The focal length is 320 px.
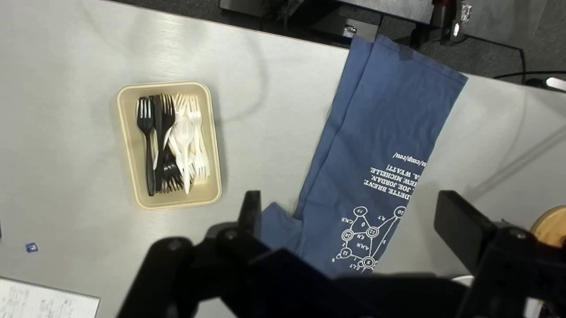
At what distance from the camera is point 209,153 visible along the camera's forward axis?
23.93 inches

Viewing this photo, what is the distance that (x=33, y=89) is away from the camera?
0.546 meters

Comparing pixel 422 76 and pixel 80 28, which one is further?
pixel 422 76

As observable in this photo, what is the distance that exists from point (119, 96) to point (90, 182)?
0.180 metres

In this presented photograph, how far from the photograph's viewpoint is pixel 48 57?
21.18 inches

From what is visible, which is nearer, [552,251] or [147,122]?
[552,251]

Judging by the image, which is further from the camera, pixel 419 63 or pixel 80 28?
pixel 419 63

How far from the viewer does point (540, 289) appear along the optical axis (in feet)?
0.375

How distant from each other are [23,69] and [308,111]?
1.609 feet

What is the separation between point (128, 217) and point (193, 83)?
0.974 ft

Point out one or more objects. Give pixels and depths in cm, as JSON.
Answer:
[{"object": "folded shirt", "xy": [380, 133], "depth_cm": 65.3}]

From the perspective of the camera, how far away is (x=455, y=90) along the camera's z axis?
65.0cm

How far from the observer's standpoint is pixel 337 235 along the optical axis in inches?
27.05

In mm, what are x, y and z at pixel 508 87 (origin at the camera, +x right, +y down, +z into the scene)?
(466, -153, 676)

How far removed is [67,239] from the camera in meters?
0.620

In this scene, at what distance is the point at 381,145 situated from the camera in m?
0.660

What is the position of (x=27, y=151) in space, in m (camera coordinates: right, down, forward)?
(-0.451, -0.016, 0.570)

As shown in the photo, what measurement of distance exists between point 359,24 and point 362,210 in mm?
711
